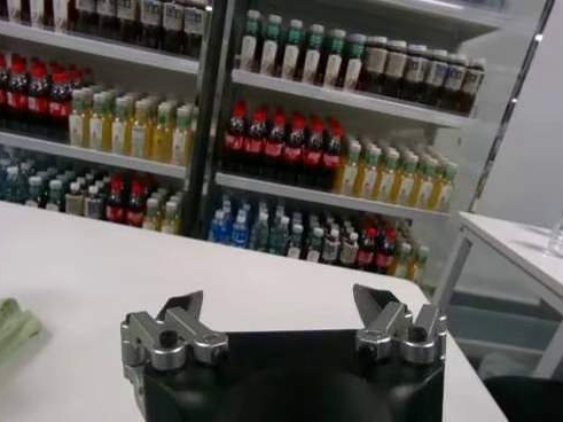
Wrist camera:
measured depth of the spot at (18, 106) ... 1.3 m
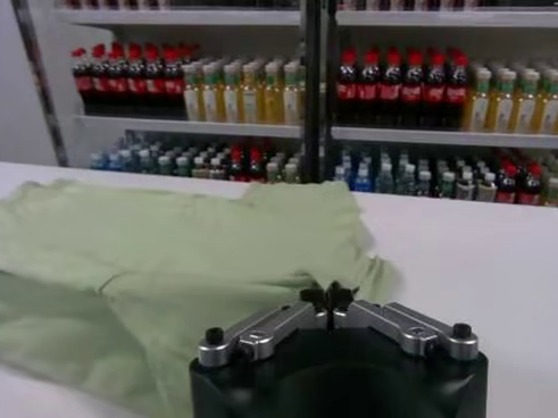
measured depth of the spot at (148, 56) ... 1.4 m
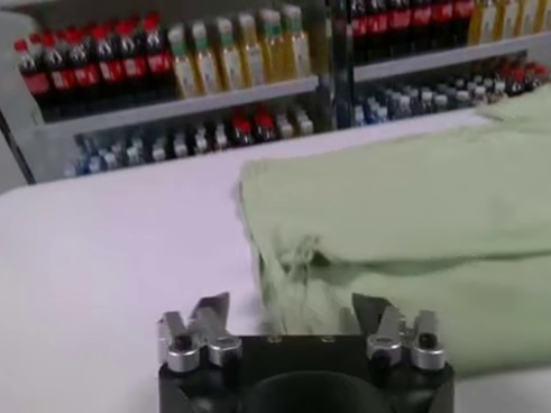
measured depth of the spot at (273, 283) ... 0.3 m
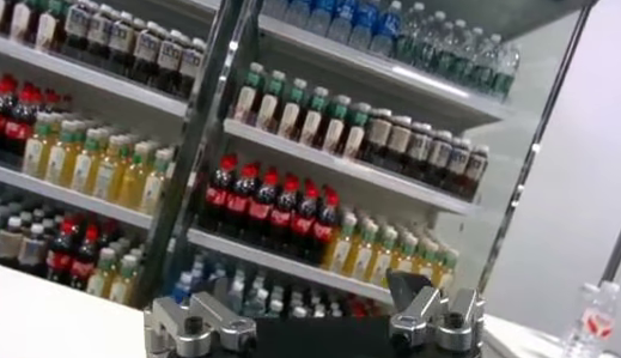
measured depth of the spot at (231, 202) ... 1.2 m
